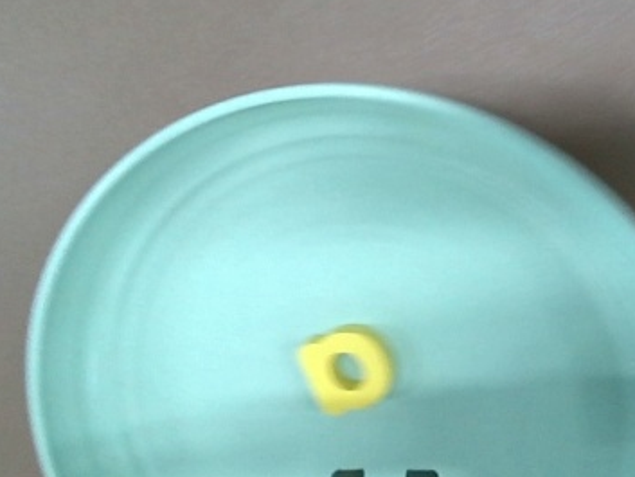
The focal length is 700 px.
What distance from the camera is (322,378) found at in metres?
0.21

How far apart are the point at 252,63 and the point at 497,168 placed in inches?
3.05

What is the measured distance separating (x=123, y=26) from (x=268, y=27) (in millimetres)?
45

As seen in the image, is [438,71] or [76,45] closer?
[438,71]

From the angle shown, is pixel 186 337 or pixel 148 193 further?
pixel 186 337

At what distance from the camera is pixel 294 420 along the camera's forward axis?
0.22 metres

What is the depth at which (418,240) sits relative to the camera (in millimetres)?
195

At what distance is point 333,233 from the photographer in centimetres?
20.3

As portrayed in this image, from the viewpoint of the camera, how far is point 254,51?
0.668ft

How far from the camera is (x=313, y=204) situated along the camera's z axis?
0.20 meters

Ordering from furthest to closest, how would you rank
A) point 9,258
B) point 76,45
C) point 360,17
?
point 9,258 → point 76,45 → point 360,17

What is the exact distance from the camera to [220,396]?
22.7 centimetres

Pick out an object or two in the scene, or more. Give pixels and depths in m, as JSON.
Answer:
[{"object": "green plate", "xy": [169, 276], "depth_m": 0.220}]

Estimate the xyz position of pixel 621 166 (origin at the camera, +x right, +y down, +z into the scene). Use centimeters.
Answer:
(8.2, -2.0, 17.9)

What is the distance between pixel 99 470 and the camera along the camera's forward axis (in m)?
0.23

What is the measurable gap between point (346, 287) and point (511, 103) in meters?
0.07

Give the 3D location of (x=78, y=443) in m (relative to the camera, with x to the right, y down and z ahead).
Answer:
(-0.074, 0.064, 0.230)

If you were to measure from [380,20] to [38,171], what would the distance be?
0.12 m
